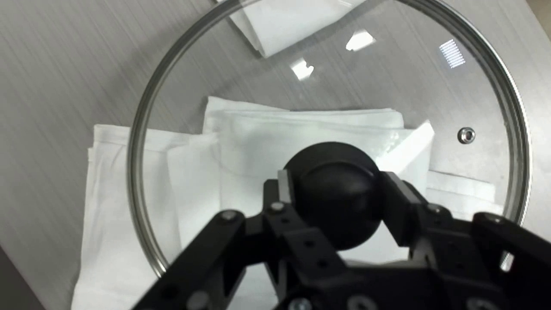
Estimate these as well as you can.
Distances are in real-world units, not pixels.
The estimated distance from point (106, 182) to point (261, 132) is 14.4 centimetres.
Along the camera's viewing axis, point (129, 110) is 26.9 centimetres out.
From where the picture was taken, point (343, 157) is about 16.0 centimetres away.
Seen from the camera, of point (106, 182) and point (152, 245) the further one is point (106, 182).
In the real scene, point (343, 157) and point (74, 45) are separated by 25.0 centimetres, point to point.
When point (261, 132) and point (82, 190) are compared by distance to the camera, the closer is point (261, 132).
